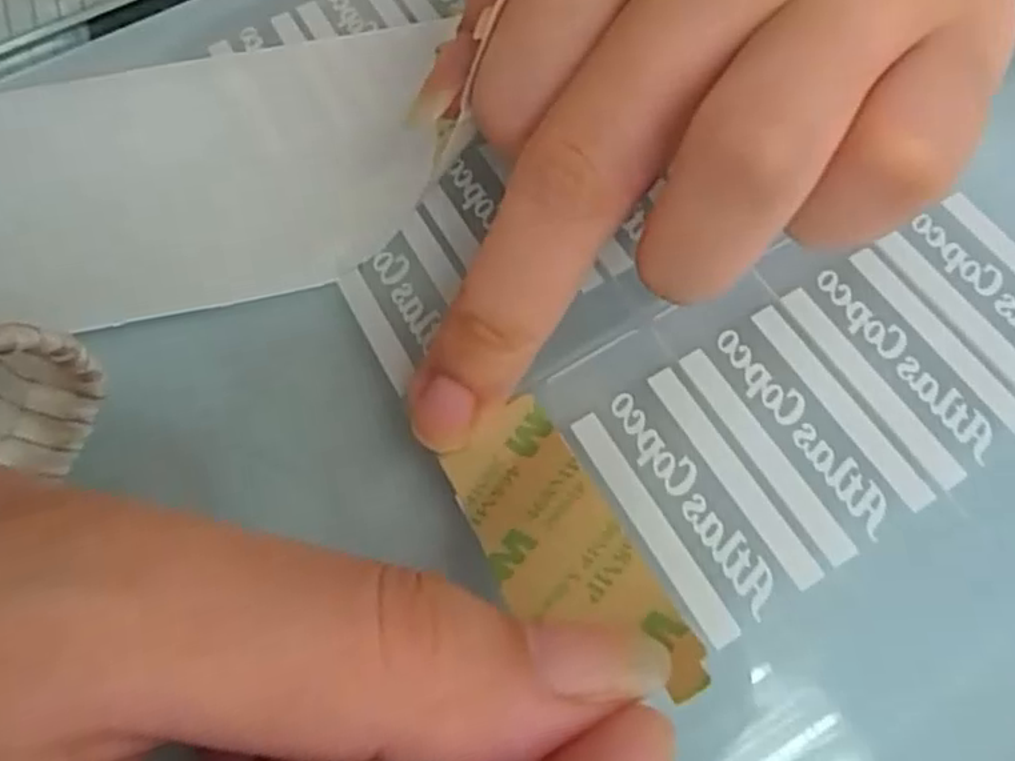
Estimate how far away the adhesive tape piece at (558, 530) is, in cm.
12.3
